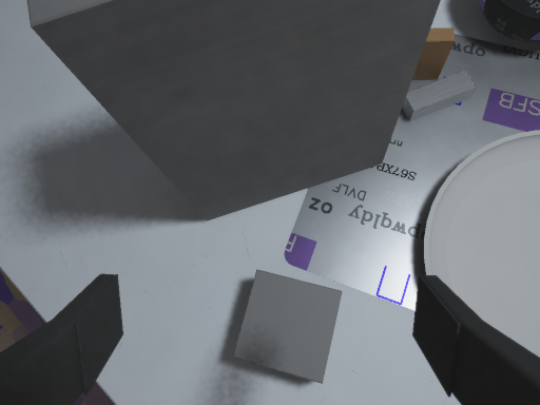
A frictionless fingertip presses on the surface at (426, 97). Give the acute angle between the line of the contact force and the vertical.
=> approximately 0°
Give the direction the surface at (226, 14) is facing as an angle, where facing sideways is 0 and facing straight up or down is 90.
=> approximately 0°
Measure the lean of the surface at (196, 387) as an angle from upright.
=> approximately 90°
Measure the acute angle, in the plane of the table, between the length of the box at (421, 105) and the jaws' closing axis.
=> approximately 20°
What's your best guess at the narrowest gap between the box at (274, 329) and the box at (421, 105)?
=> approximately 7 inches
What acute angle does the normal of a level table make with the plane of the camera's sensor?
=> approximately 71°
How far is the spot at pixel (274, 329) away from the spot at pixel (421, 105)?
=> approximately 9 inches
